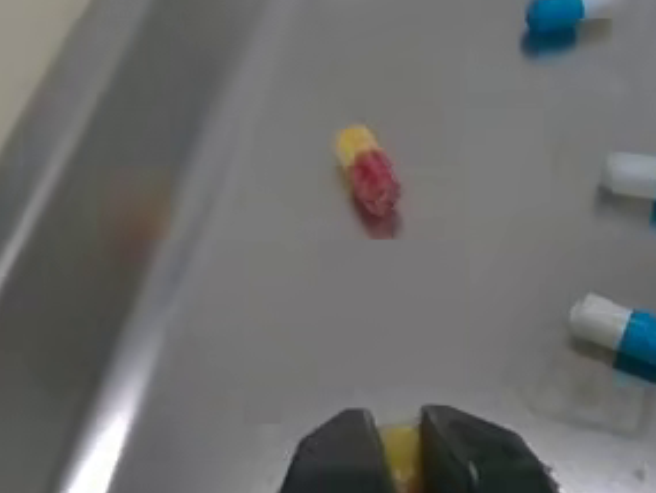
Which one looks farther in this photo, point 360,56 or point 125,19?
point 360,56

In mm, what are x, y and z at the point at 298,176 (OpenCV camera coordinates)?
(-6, -14, 188)

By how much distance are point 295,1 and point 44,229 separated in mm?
101

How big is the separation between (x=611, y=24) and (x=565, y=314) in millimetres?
81

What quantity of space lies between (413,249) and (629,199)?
4.3cm

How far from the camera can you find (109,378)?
0.522 feet

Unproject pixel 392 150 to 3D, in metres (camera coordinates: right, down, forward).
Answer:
(0.013, -0.019, 0.189)

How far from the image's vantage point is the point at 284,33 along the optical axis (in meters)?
0.218

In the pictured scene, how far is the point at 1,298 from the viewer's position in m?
0.140

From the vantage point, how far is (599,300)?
6.02 inches

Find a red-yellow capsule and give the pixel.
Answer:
[406, 487]

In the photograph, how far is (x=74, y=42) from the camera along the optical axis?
176 mm

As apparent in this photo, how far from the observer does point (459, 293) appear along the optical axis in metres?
0.166

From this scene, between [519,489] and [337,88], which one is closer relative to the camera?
[519,489]

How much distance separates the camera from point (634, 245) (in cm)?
17.0

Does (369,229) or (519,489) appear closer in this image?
(519,489)

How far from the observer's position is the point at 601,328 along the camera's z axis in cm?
15.0

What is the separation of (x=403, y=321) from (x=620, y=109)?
69 millimetres
